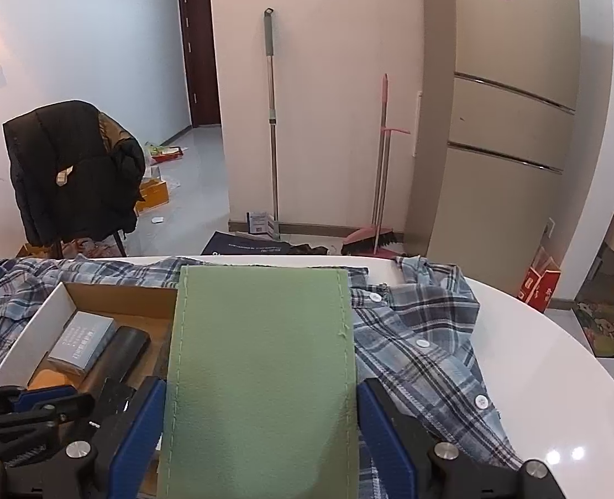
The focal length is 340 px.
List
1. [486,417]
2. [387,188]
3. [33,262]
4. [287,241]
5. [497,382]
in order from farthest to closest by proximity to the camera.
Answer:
1. [287,241]
2. [387,188]
3. [33,262]
4. [497,382]
5. [486,417]

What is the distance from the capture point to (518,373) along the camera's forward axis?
0.904 ft

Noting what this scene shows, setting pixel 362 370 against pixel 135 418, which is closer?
pixel 135 418

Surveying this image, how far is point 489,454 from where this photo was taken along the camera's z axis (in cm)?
18.1

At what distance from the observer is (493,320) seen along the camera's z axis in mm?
338

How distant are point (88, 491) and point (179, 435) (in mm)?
48

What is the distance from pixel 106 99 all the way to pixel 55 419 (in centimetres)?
293.7

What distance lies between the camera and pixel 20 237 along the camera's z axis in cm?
150.7

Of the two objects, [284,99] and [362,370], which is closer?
[362,370]

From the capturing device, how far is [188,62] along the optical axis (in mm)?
3645

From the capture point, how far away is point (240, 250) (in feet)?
5.470

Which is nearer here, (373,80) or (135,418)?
(135,418)

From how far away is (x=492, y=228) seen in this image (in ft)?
3.965

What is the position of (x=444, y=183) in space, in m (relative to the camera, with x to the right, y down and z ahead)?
(0.498, -0.248, 1.146)

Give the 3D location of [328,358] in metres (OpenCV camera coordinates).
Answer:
(0.008, 0.039, 0.117)

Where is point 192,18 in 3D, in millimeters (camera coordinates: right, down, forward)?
(-1260, -2924, 3321)

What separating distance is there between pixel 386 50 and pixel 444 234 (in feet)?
2.751

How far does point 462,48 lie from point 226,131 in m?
1.139

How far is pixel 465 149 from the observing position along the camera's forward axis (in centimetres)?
106.2

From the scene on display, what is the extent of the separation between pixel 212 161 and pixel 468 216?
238.5cm

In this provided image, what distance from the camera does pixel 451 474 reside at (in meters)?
0.062

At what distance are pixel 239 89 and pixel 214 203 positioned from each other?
93.5 cm

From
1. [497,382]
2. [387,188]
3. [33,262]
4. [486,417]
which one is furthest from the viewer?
[387,188]
